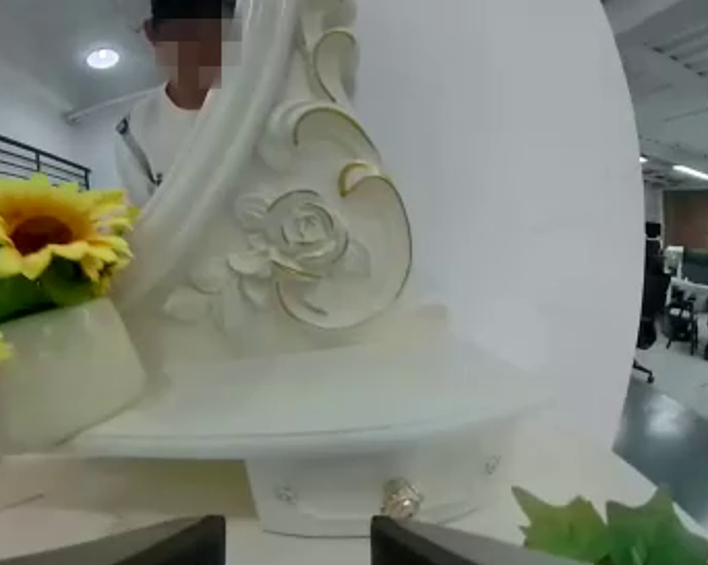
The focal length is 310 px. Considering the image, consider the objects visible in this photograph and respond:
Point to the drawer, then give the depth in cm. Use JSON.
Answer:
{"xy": [346, 493], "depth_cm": 15.2}

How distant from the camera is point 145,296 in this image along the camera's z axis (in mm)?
226

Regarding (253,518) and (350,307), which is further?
(350,307)

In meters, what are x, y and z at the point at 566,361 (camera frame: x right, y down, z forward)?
(0.250, 0.078, 0.333)

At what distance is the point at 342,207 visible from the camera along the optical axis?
0.25 meters

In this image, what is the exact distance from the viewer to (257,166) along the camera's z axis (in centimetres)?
23.7

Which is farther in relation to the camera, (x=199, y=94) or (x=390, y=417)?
(x=199, y=94)

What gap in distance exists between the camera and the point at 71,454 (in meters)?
0.12

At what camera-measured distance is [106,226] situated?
0.470ft

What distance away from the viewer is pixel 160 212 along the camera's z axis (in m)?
0.21

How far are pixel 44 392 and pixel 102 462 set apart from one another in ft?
0.54

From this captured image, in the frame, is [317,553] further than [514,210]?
No

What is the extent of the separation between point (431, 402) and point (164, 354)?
222mm

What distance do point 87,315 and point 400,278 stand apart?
0.743 ft

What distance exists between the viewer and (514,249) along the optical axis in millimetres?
304

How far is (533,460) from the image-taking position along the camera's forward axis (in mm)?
242

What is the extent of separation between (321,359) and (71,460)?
28.8cm

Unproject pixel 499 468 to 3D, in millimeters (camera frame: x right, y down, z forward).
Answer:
(95, 109, 166)
